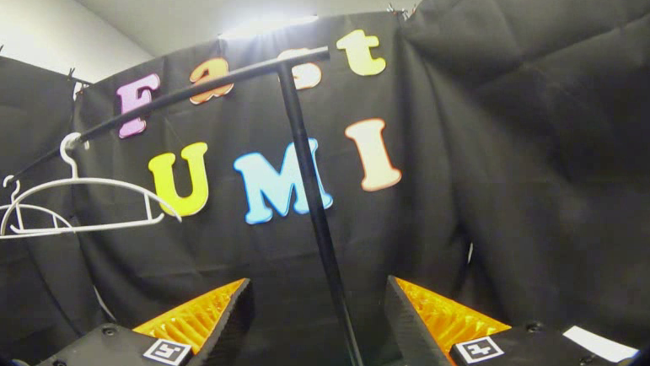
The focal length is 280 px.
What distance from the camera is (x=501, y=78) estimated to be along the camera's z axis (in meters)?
0.575

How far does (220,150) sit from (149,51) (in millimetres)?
2749

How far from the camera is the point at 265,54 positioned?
1.075m

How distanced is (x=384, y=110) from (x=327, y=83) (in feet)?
0.877

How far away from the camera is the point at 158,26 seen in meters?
1.945

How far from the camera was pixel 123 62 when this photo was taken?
6.892 ft

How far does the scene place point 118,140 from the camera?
1.003 metres

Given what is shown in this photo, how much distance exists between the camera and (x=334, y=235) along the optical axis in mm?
956

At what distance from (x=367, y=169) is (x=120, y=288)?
1.250 meters

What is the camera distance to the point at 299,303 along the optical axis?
92.0 cm

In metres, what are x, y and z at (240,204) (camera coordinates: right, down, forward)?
(-0.312, 0.093, 0.962)

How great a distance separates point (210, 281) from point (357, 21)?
4.846 feet

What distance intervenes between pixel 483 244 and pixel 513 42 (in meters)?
0.705

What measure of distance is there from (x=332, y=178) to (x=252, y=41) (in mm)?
838

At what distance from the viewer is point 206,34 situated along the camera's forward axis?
2331 millimetres

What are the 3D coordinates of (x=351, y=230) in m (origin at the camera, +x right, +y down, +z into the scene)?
(0.098, 0.197, 0.963)

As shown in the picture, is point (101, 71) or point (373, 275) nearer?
point (373, 275)

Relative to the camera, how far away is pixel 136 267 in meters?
0.889

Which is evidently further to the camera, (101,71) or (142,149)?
(101,71)

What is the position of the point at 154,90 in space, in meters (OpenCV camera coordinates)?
(-0.823, -0.494, 1.035)

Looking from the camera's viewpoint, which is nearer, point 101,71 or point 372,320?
point 372,320
